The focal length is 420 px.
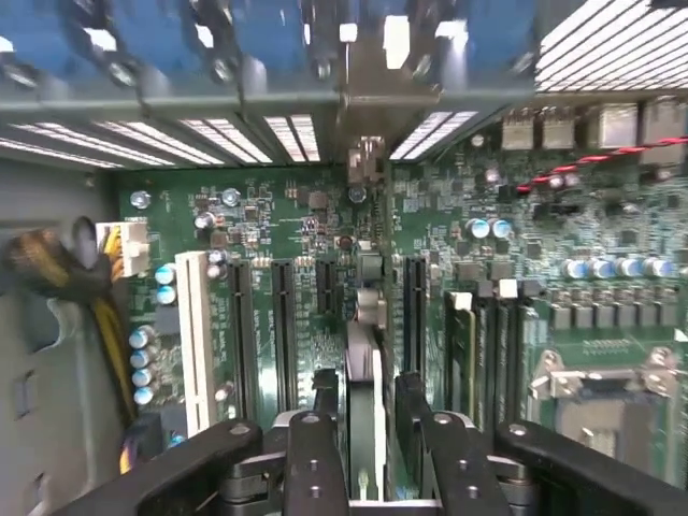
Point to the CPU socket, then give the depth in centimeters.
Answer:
(606,391), 20.7 centimeters

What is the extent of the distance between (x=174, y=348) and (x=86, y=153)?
0.327 ft

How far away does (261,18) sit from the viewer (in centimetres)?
7.3

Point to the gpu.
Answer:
(363, 398)

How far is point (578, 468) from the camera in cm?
8.4

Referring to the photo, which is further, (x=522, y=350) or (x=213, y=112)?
(x=522, y=350)

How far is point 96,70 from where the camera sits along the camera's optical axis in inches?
3.29

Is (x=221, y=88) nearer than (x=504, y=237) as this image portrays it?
Yes

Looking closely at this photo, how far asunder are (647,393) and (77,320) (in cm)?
26.3

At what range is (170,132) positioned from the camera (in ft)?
0.378

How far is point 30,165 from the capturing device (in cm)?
14.9

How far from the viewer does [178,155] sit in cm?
15.4

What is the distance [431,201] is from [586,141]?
69 mm

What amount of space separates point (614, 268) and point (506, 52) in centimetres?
16.2

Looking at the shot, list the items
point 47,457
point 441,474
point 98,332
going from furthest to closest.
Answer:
point 98,332 → point 47,457 → point 441,474

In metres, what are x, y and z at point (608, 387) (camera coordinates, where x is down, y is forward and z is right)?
(0.061, 0.207, 0.131)

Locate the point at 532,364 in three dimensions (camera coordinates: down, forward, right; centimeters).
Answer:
(5.0, 20.7, 9.3)

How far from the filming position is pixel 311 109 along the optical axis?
96mm

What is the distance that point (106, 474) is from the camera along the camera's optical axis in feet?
0.624
